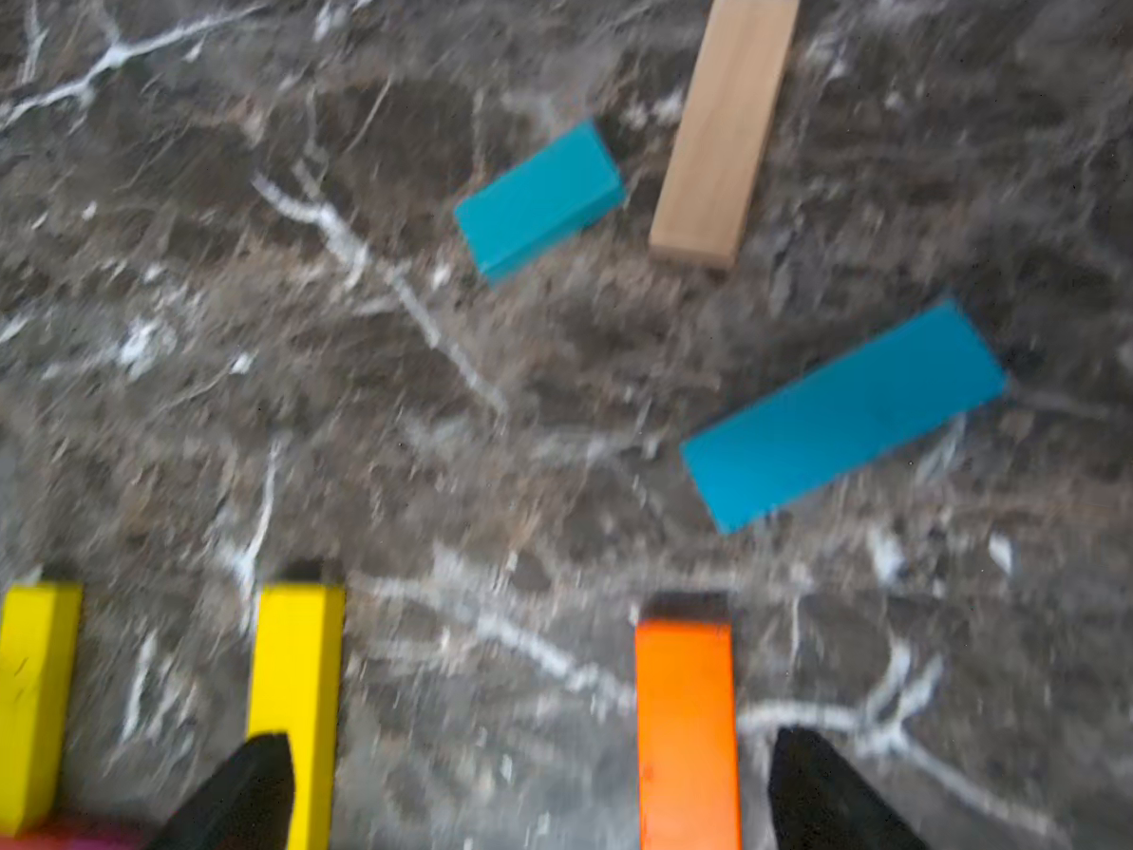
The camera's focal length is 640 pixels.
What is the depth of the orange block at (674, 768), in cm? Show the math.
Physical size ≈ 2.9 cm
Edge pixels: (638, 770), (739, 767)
Size in pixels = √((739 - 638)² + (770 - 767)²) = 101 px
Distance = focal length × physical size / size in pixels = 640 × 2.9 / 101 = 18.4 cm
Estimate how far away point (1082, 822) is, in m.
0.17
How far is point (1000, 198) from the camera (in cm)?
20.5
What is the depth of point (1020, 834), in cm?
17.7
